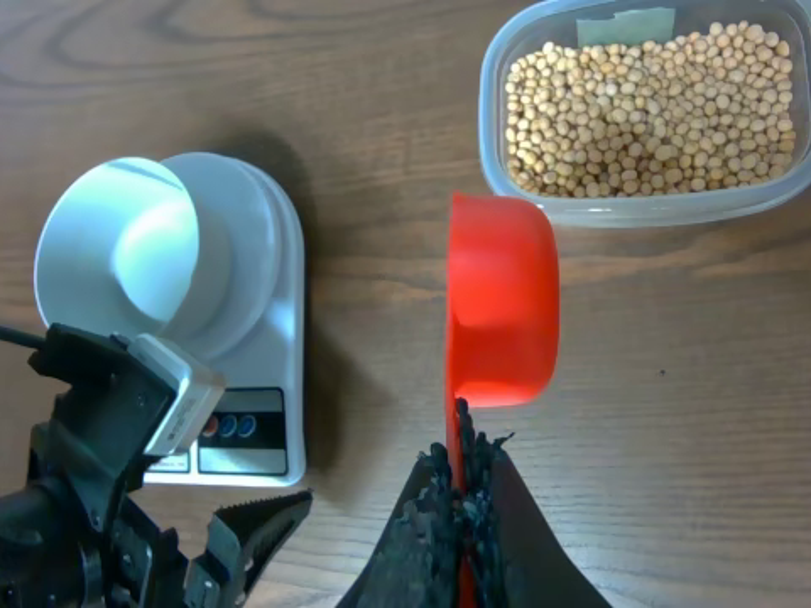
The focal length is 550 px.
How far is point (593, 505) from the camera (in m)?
0.304
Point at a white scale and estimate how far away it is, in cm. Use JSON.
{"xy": [259, 345], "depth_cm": 34.9}
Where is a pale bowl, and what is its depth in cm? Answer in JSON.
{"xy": [139, 254], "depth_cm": 36.4}
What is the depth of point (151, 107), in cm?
43.6
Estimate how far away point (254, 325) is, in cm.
35.1
